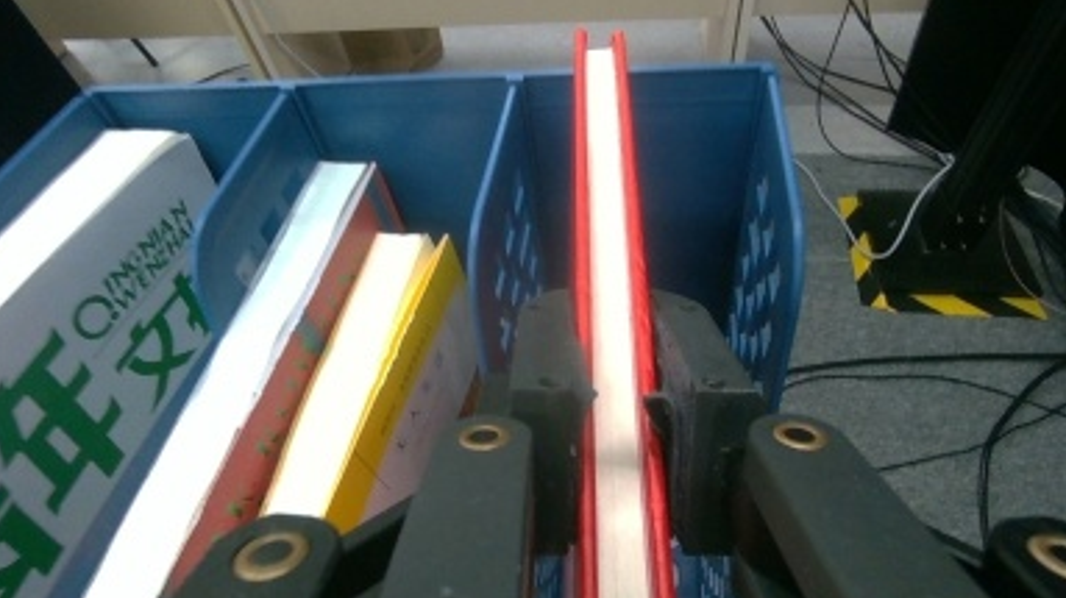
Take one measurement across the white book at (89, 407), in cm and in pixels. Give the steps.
Physical size ≈ 14.7 cm
Edges: (89, 146), (89, 557)
Size in pixels = 557 - 146 = 411 px
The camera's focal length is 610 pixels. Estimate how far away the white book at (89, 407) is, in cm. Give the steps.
Distance from the camera = focal length × physical size / size in pixels = 610 × 14.7 / 411 = 21.8 cm
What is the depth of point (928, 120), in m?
1.249
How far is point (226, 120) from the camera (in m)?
0.227
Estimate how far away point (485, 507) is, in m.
0.059
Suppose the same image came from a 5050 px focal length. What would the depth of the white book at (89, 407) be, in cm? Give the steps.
Distance from the camera = focal length × physical size / size in pixels = 5050 × 14.7 / 411 = 180.6 cm
